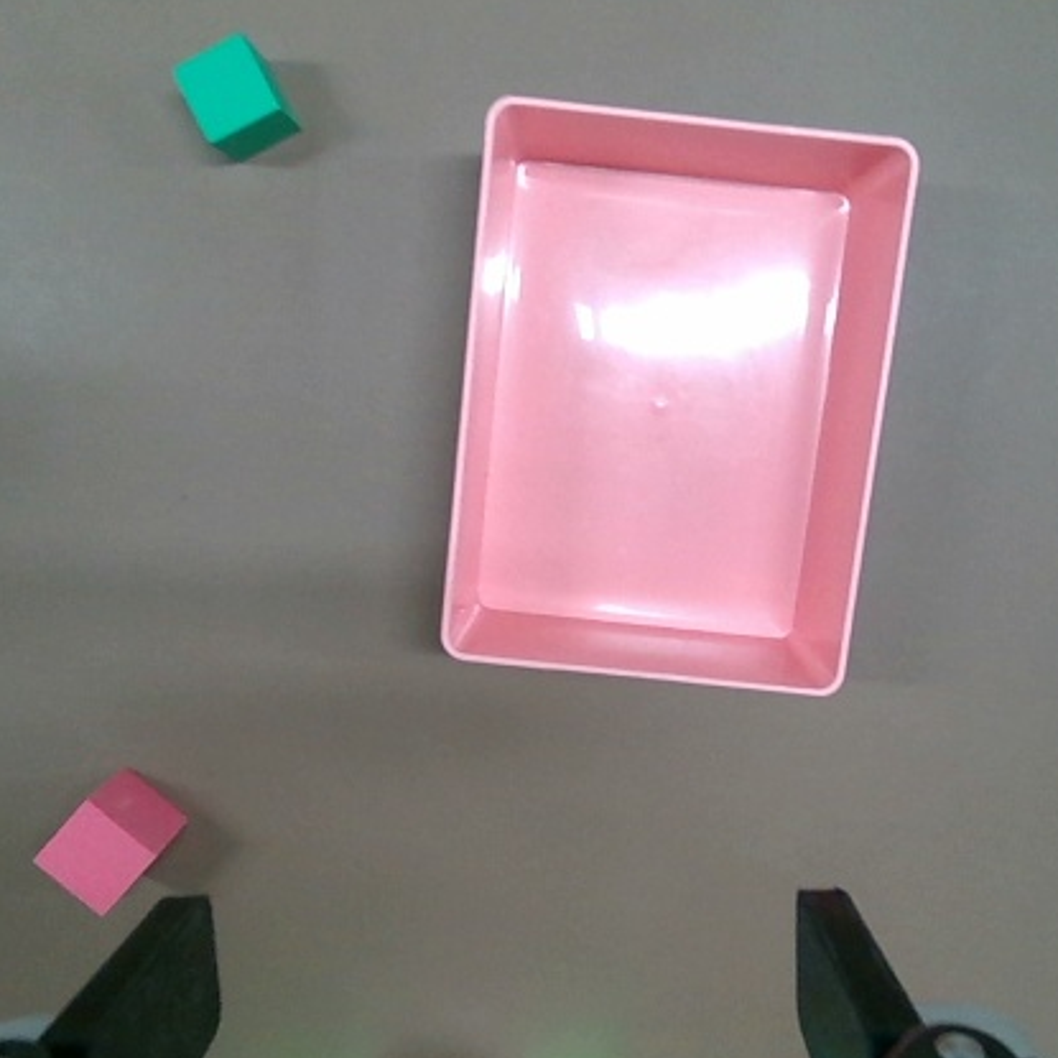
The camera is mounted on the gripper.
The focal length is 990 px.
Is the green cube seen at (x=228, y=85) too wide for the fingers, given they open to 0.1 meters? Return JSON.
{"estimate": false}

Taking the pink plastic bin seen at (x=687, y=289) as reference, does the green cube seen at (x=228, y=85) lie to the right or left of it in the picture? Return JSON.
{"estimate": "left"}

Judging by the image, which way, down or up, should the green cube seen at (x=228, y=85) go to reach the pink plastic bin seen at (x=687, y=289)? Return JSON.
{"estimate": "down"}

